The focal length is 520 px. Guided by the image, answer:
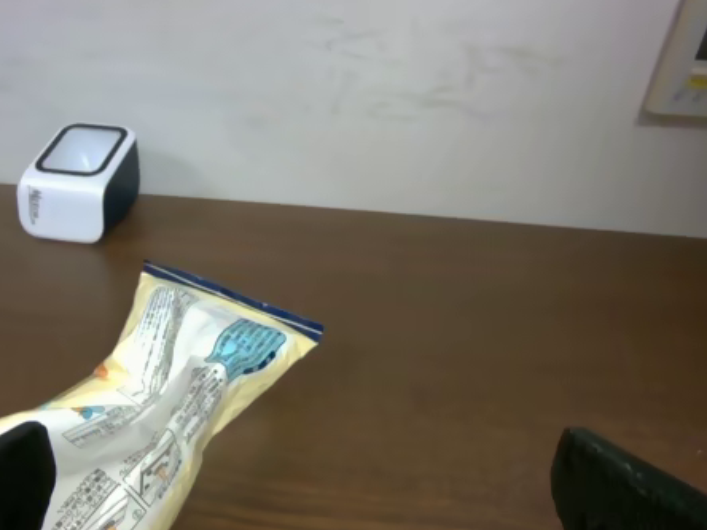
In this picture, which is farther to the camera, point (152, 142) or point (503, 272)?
point (152, 142)

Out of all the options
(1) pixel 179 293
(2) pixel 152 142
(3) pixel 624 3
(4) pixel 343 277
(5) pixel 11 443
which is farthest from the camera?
(2) pixel 152 142

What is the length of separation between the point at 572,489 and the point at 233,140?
22.10 inches

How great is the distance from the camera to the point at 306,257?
0.520 metres

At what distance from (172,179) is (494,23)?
0.397 metres

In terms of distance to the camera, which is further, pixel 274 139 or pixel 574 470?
pixel 274 139

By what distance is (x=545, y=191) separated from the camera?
0.634 metres

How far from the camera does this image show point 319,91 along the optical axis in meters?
0.567

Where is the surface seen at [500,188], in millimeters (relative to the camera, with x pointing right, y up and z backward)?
(172, 91, -631)

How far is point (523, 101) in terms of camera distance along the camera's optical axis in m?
0.579

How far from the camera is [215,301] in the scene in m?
0.338

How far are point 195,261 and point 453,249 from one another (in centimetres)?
27.3

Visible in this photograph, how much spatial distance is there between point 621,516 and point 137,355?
11.66 inches

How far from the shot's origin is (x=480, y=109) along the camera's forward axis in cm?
58.1

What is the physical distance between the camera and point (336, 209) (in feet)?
2.079

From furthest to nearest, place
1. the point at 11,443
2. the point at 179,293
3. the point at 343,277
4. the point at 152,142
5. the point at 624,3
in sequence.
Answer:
the point at 152,142 → the point at 624,3 → the point at 343,277 → the point at 179,293 → the point at 11,443

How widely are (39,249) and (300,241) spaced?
262mm

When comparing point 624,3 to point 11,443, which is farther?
point 624,3

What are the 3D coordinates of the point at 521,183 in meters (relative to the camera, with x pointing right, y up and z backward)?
(0.195, 0.096, -0.628)

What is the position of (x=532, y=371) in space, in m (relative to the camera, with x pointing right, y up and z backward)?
(0.133, -0.080, -0.402)

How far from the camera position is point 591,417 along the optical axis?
0.367 meters

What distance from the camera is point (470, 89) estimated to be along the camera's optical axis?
57.1 centimetres

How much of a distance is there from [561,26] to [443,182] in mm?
196
